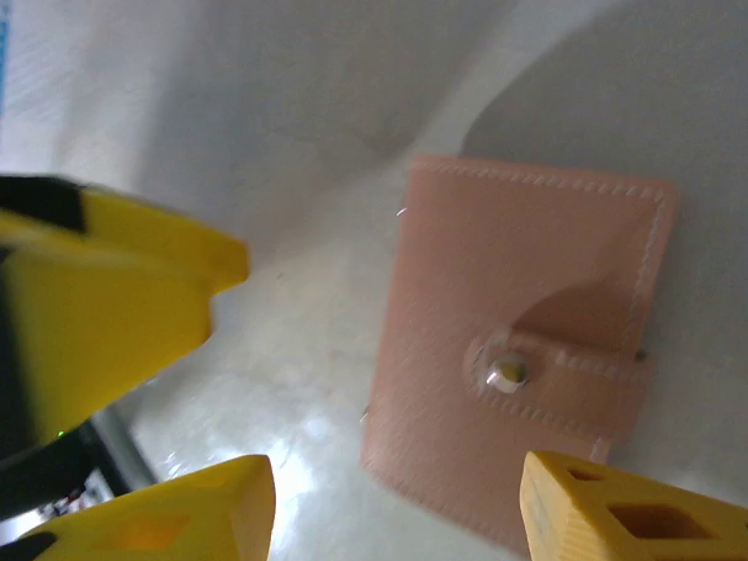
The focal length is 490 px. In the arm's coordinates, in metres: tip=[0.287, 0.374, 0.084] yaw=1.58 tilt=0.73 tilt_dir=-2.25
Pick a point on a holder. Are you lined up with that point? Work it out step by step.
Holder: at (530, 347)
Going straight down, the gripper lands at: (498, 420)
Gap right in the picture ≈ 0.010 m
Gap up in the picture ≈ 0.021 m
Picture right, in the arm's axes = (cos(yaw), sin(yaw)) = (cos(1.58), sin(1.58)) = (-0.009, 1.000)
Picture up, in the arm's axes = (-sin(yaw), cos(yaw)) = (-1.000, -0.009)
Move = gap right · picture right + gap up · picture up = 0.010 · (-0.009, 1.000) + 0.021 · (-1.000, -0.009) = (-0.021, 0.010) m
New position = tip + move = (0.287, 0.374) + (-0.021, 0.010) = (0.266, 0.384) m
Length of the move = √((-0.021)² + 0.010²) = 0.023 m
Lined up (within 0.02 m)? 0.023 ≥ 0.02, so no
